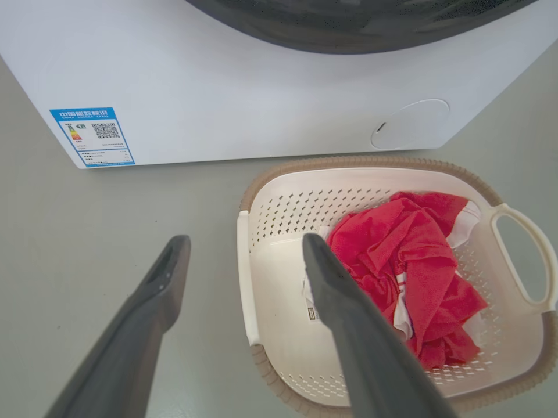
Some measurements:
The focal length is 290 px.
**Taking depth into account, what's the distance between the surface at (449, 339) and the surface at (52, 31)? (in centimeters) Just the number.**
48.3

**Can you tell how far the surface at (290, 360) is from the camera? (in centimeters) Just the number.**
34.7

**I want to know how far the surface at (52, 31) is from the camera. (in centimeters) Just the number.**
21.0

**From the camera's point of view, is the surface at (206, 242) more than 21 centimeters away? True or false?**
True

